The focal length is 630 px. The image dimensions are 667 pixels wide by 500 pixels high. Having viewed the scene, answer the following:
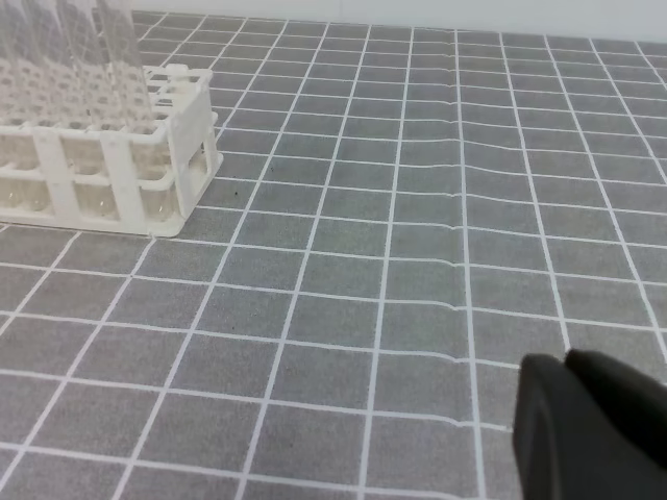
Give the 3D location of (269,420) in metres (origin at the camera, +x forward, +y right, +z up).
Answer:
(0.285, -0.024, -0.068)

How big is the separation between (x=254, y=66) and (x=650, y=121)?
1.182 feet

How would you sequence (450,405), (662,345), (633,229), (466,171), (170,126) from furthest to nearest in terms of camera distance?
(466,171) > (633,229) > (170,126) > (662,345) > (450,405)

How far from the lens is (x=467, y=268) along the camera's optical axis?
371mm

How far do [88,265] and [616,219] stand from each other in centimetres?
33.0

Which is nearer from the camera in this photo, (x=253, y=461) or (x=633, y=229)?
(x=253, y=461)

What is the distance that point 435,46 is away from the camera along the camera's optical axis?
26.63 inches

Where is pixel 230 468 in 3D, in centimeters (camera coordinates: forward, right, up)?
(26.6, -3.8, -8.4)

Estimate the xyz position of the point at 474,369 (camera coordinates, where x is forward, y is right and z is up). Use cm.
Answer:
(30.8, 7.4, -4.9)

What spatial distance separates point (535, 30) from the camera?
2.330ft

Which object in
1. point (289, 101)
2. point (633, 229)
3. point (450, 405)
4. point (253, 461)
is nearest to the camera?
point (253, 461)

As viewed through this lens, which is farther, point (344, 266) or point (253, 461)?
point (344, 266)

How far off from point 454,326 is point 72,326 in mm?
200

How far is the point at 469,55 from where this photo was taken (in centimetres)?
65.3

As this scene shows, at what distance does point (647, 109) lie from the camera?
0.550 metres

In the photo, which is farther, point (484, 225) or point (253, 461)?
point (484, 225)

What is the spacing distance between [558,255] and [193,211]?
0.231 m

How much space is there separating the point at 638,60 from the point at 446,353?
491 millimetres

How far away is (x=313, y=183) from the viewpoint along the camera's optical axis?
447 mm

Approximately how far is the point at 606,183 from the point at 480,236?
120 millimetres

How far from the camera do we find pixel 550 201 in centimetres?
42.9

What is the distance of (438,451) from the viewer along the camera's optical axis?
0.890ft

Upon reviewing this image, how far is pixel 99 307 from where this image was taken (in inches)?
13.53
